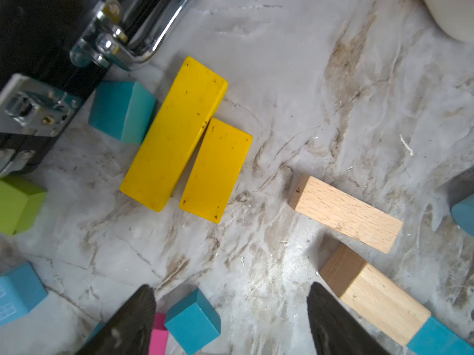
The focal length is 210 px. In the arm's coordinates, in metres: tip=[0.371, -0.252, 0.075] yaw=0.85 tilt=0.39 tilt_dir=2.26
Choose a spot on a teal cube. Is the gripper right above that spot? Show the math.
Teal cube: at (192, 322)
Spot straight below the gripper: (226, 240)
Offset right in the picture: about -0.024 m
Offset up in the picture: about -0.049 m
Picture right, in the arm's axes = (cos(yaw), sin(yaw)) = (cos(0.85), sin(0.85)) = (0.660, 0.751)
Picture up, in the arm's axes = (-sin(yaw), cos(yaw)) = (-0.751, 0.660)
Move = offset right * picture right + offset up * picture up = -0.024 * (0.660, 0.751) + (-0.049) * (-0.751, 0.660) = (0.021, -0.050) m
Goal = tip + move = (0.371, -0.252) + (0.021, -0.050) = (0.392, -0.302) m
Length of the move = sqrt(0.021^2 + (-0.050)^2) = 0.054 m
Lined up (within 0.02 m)? 0.054 >= 0.02, so no
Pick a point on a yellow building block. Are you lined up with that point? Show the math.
Yellow building block: at (198, 90)
Spot straight below the gripper: (226, 240)
Offset right in the picture: about -0.016 m
Offset up in the picture: about 0.096 m
Picture right, in the arm's axes = (cos(yaw), sin(yaw)) = (cos(0.85), sin(0.85)) = (0.660, 0.751)
Picture up, in the arm's axes = (-sin(yaw), cos(yaw)) = (-0.751, 0.660)
Move = offset right * picture right + offset up * picture up = -0.016 * (0.660, 0.751) + 0.096 * (-0.751, 0.660) = (-0.083, 0.051) m
Goal = tip + move = (0.371, -0.252) + (-0.083, 0.051) = (0.288, -0.201) m
Length of the move = sqrt((-0.083)^2 + 0.051^2) = 0.097 m
Lined up (within 0.02 m)? 0.097 >= 0.02, so no
